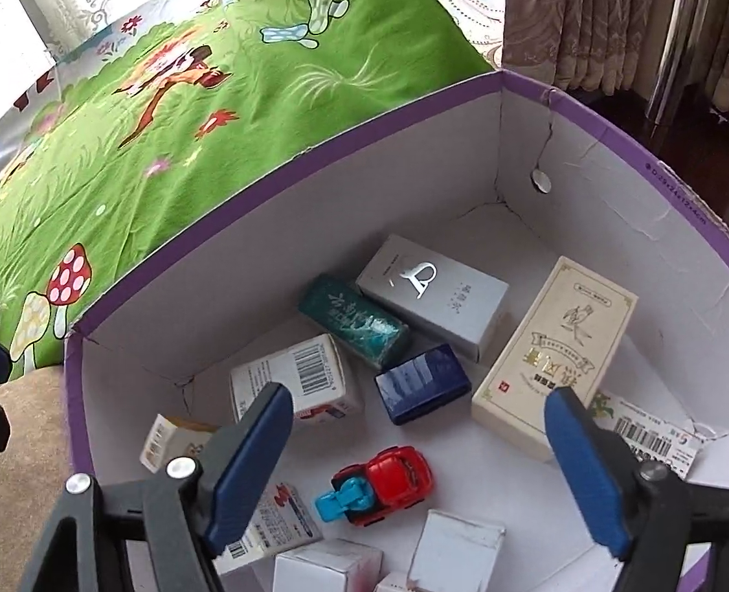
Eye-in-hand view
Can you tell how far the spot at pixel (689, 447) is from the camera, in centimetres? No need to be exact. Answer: 15
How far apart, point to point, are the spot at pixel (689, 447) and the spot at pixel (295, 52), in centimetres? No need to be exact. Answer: 36
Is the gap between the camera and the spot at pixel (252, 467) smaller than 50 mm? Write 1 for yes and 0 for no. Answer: 0
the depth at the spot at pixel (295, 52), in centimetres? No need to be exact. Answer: 25
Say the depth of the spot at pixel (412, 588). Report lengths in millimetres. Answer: 157
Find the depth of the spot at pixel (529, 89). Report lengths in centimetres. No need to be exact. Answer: 18
